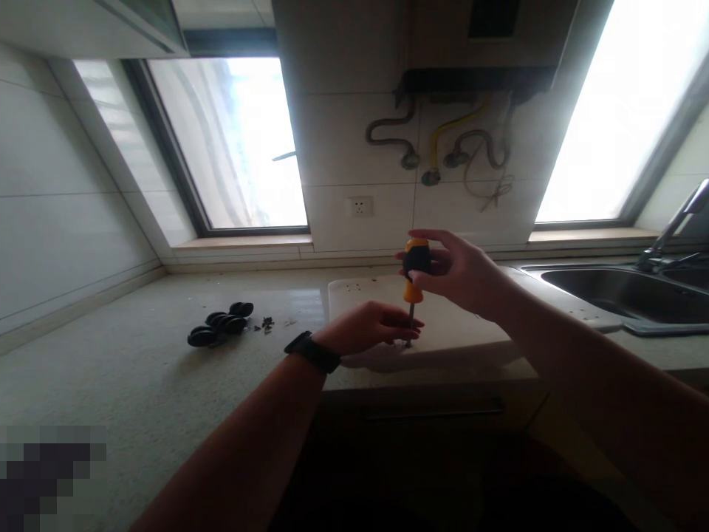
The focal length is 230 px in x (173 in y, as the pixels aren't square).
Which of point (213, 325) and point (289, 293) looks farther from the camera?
point (289, 293)

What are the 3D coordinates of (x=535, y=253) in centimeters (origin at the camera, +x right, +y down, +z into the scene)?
(72.8, -6.8, 89.6)

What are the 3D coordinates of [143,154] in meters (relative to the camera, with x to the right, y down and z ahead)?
(-0.726, -0.510, 0.814)

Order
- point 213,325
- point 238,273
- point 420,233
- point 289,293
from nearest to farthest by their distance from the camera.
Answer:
point 420,233 → point 213,325 → point 289,293 → point 238,273

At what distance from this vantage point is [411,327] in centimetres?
31.6

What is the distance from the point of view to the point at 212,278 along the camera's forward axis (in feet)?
2.852

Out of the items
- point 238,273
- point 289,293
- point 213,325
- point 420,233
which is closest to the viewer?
point 420,233

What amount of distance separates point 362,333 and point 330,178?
25.80 inches

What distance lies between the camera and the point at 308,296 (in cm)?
69.9

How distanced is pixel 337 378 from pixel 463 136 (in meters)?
0.850

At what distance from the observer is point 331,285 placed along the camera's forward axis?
1.788ft

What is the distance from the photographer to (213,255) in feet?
3.074

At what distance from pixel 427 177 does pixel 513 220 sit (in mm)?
384

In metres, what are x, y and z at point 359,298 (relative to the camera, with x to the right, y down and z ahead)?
(0.011, 0.090, 0.490)

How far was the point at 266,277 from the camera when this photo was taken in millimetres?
858

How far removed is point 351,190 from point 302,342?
65.3 cm

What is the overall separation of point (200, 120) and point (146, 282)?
35.78 inches

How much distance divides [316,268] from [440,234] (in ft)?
2.216

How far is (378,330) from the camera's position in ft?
0.974

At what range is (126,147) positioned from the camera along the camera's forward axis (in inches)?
30.29

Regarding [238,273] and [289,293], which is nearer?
[289,293]

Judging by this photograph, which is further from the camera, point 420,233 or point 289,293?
point 289,293

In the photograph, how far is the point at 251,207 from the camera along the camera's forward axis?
150.8 cm
